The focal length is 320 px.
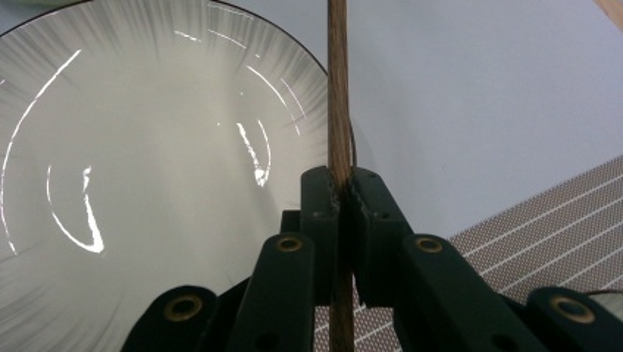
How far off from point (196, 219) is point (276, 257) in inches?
4.13

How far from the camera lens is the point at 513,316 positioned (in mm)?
49

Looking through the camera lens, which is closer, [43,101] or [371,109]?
[43,101]

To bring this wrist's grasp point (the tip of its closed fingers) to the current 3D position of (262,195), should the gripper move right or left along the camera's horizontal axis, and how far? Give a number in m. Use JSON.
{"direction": "left", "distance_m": 0.034}

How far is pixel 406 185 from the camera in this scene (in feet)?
0.643

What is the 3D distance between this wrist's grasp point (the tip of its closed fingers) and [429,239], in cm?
4.5

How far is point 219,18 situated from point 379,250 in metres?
0.162

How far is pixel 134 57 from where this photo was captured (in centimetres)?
18.0

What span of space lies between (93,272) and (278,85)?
12.8 centimetres

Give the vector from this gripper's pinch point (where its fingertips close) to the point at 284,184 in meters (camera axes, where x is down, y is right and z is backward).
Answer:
(-0.002, -0.022, -0.054)

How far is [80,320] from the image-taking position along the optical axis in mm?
127

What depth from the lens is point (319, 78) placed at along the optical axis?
0.167m

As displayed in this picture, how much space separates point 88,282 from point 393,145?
0.578 ft

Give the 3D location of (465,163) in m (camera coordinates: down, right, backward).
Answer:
(-0.008, 0.102, -0.209)

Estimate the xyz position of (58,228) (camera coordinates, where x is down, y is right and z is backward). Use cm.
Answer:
(2.4, -11.5, -14.4)

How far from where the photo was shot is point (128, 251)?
0.480ft

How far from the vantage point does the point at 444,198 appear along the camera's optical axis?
19.7cm

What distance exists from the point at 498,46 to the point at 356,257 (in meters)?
0.257

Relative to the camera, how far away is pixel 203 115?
0.585 ft

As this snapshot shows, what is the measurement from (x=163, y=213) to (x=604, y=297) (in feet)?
0.835

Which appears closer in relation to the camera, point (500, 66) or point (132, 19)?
point (132, 19)

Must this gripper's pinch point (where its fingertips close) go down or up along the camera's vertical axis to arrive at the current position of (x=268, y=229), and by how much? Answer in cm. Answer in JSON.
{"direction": "down", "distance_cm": 2.0}

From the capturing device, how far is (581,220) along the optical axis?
20.7 centimetres

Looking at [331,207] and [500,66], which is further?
[500,66]

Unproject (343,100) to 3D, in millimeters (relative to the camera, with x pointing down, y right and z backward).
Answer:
(-23, 10, -96)

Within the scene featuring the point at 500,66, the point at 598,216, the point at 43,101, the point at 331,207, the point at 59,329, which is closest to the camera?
the point at 331,207

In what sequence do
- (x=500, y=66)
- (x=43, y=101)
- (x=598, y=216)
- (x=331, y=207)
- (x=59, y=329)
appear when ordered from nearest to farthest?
(x=331, y=207) < (x=59, y=329) < (x=43, y=101) < (x=598, y=216) < (x=500, y=66)
